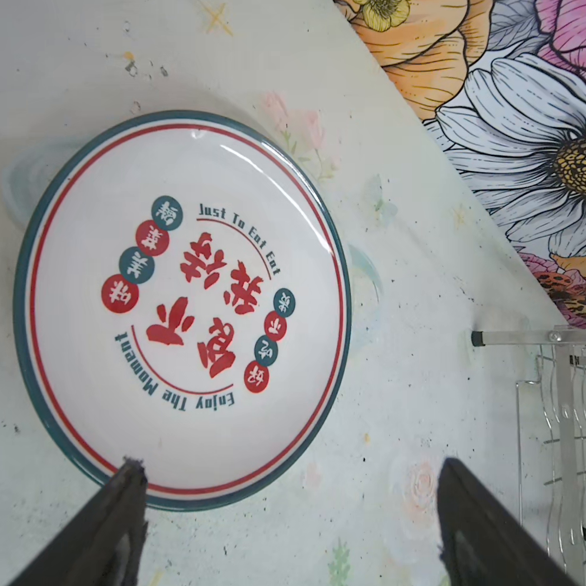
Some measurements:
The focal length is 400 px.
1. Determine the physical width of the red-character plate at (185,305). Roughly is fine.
8 in.
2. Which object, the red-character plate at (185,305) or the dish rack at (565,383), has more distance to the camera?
The dish rack.
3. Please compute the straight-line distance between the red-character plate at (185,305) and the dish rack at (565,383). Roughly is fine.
14 in.
